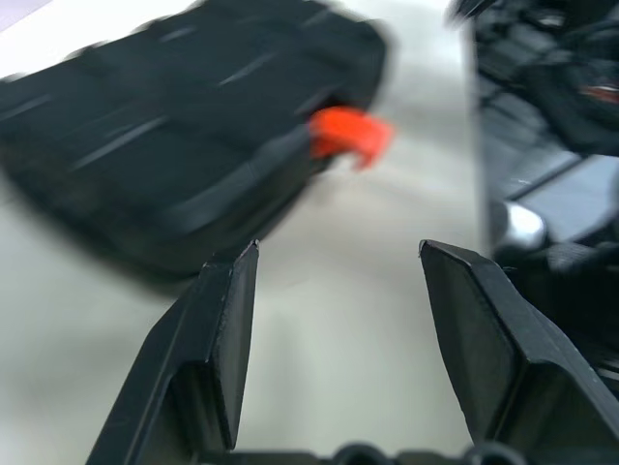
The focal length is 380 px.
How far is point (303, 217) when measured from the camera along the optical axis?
0.730 feet

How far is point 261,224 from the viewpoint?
19.3 cm

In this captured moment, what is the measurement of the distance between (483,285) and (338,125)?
5.41 inches

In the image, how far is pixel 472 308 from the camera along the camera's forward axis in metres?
0.072

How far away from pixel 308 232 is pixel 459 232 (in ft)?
0.331

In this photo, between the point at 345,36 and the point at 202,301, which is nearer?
the point at 202,301

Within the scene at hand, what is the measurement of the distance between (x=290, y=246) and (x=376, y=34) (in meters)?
0.163

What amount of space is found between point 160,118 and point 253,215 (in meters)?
0.063

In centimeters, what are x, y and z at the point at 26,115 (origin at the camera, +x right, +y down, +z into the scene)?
(-12.8, -5.4, 17.0)

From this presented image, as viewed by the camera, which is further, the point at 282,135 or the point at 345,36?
the point at 345,36

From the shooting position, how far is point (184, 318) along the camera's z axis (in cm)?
6.6

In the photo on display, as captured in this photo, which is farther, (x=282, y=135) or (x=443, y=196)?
(x=443, y=196)

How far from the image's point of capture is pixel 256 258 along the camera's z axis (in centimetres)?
10.9

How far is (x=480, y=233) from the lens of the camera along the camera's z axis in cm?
24.8

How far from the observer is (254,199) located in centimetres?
17.0

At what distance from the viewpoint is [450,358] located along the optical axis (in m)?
0.082

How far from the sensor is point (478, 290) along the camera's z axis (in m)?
0.071

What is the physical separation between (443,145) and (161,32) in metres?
0.209

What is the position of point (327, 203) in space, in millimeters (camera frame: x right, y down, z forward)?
(11, -19, 232)

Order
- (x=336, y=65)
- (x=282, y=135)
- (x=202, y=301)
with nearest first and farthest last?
(x=202, y=301) < (x=282, y=135) < (x=336, y=65)

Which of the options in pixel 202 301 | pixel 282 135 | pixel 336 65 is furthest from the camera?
pixel 336 65

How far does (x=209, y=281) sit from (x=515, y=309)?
5.6 cm

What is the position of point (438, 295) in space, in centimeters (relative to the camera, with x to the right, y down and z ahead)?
(3.1, 1.5, 9.1)
